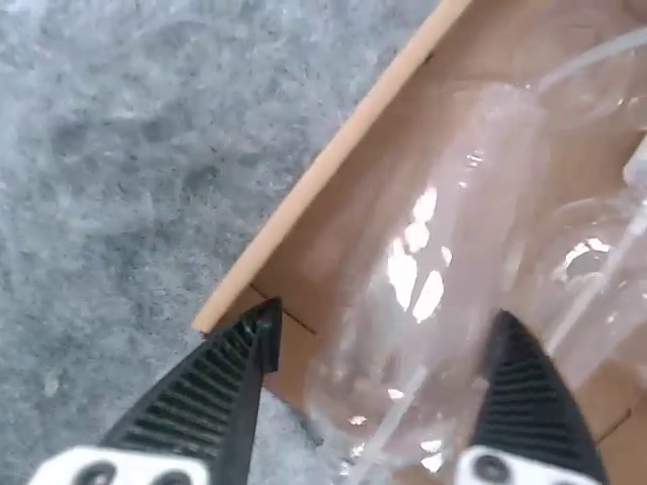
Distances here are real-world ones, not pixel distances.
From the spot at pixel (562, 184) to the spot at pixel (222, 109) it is 12 centimeters.
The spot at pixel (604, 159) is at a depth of 16 centimeters.
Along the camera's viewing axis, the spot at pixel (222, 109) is 15 centimeters out.
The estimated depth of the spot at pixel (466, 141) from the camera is 15 centimeters.
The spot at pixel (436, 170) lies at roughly 15 centimeters from the camera.
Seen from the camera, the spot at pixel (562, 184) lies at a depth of 16 centimeters.
